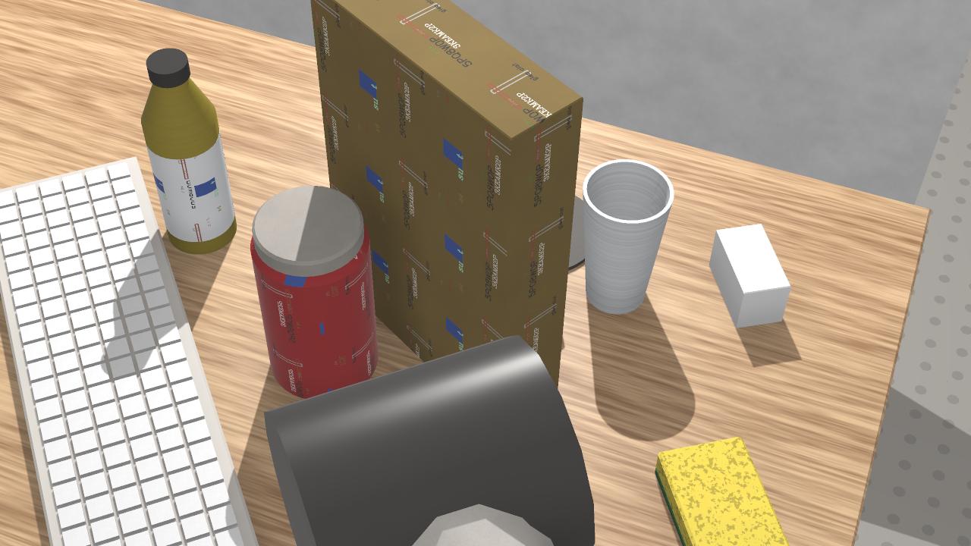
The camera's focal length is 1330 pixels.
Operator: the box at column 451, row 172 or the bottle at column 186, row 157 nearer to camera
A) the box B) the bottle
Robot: A
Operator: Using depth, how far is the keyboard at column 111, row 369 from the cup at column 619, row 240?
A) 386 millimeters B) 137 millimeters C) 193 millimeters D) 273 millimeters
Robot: A
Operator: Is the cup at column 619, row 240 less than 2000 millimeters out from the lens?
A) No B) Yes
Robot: B
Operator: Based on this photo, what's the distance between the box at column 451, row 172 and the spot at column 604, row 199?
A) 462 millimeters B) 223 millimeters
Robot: B
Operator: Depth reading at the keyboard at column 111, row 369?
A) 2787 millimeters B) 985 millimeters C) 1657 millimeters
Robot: B
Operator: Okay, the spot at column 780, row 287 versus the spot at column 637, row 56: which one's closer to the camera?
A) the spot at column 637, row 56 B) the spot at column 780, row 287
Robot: B
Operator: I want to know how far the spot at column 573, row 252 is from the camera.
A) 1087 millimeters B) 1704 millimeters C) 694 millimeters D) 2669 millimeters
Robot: A
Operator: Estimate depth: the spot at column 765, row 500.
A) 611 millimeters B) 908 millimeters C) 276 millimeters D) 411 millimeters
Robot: B
